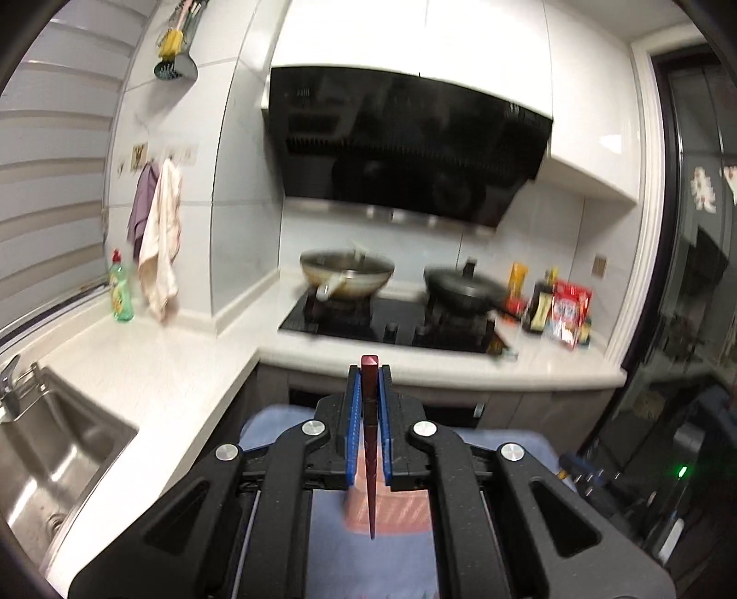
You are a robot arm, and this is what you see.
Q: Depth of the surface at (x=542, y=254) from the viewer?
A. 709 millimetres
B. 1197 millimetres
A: B
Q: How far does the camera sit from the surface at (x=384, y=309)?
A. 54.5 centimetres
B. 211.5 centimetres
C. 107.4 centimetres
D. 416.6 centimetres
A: C
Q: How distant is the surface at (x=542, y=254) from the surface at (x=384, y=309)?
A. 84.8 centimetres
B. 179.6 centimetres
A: A
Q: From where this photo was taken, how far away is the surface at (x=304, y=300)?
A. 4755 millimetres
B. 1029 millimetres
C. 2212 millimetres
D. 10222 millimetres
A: B
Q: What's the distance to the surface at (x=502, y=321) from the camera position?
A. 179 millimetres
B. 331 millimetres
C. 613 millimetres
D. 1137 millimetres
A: D
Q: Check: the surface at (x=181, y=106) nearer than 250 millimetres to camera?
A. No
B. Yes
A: A
